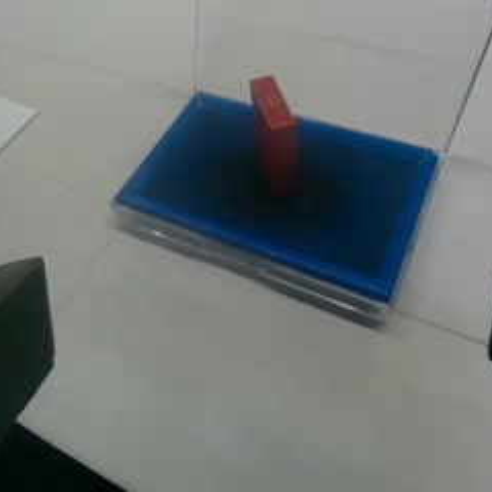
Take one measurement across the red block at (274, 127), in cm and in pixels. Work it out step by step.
Actual span ≈ 5.2 cm
Endpoints: (270, 76), (281, 196)
Span in pixels = √((281 − 270)² + (196 − 76)²) = 121 px
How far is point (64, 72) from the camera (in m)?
0.305
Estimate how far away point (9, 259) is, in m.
0.225
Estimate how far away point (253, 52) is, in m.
0.248
